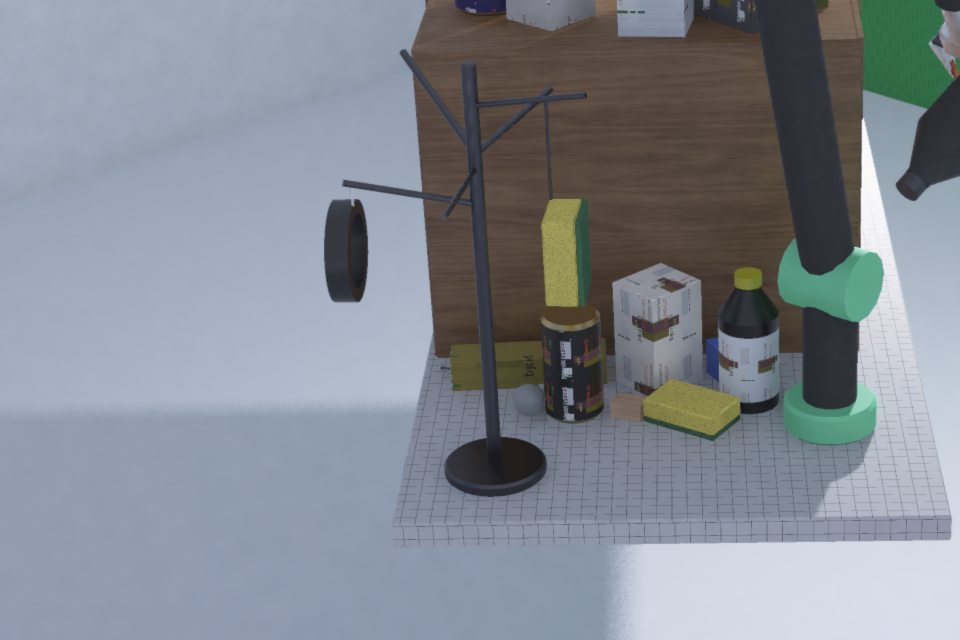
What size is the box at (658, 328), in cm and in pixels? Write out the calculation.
Physical span: about 13.8 cm
Edge pixels: (656, 265), (660, 386)
Apparent span = sqrt((660 - 656)^2 + (386 - 265)^2) = 121 px
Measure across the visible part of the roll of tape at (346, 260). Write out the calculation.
Physical span: about 10.2 cm
Edge pixels: (346, 199), (346, 301)
Apparent span = 301 - 199 = 102 px
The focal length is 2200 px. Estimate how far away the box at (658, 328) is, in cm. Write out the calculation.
Depth = focal length * physical span / apparent span = 2200 * 13.8 / 121 = 250.9 cm
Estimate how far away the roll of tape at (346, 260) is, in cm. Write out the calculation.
Depth = focal length * physical span / apparent span = 2200 * 10.2 / 102 = 220.0 cm
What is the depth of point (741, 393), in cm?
244.0
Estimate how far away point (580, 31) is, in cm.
248.0
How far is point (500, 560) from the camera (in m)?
3.964
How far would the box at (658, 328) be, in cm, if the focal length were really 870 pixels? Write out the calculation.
Depth = focal length * physical span / apparent span = 870 * 13.8 / 121 = 99.2 cm
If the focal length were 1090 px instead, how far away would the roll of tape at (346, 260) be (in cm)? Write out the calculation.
Depth = focal length * physical span / apparent span = 1090 * 10.2 / 102 = 109.0 cm
